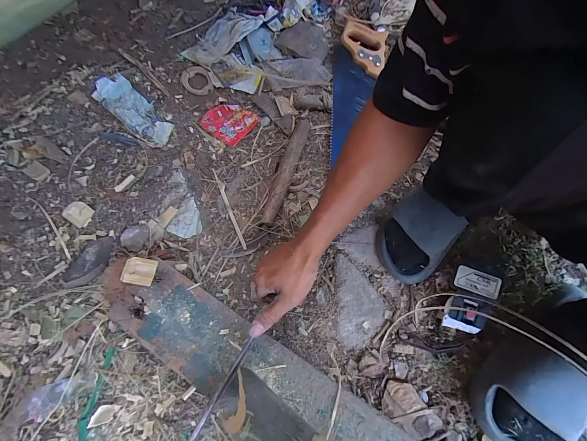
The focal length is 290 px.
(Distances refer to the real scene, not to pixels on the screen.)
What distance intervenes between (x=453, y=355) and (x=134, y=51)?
916 millimetres

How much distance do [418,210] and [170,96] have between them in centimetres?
58.3

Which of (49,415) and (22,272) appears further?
(22,272)

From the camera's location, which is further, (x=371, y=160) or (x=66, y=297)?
(x=66, y=297)

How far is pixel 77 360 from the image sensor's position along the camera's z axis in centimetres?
45.7

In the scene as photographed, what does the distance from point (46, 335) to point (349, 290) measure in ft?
1.636

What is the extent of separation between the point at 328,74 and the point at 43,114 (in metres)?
0.638

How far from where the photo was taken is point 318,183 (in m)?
0.594

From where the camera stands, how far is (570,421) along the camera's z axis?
37.7 cm

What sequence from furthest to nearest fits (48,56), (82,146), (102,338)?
(48,56)
(82,146)
(102,338)

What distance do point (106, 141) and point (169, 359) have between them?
465mm

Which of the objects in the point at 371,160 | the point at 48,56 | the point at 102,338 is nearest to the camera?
the point at 371,160

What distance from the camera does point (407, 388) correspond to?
453mm

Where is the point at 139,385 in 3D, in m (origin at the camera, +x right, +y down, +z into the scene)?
(-0.236, 0.253, 0.442)

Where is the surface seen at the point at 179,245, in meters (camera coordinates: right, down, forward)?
(-0.209, 0.046, 0.529)

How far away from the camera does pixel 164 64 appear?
671 millimetres

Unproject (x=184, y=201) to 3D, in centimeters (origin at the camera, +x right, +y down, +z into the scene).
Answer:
(-21.4, -3.8, 56.5)

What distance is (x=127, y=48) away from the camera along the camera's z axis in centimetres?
68.3

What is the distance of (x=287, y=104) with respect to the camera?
66.7 centimetres

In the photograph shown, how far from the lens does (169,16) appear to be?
2.443 ft

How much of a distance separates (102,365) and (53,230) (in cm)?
25.9

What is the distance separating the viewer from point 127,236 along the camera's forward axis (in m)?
0.524
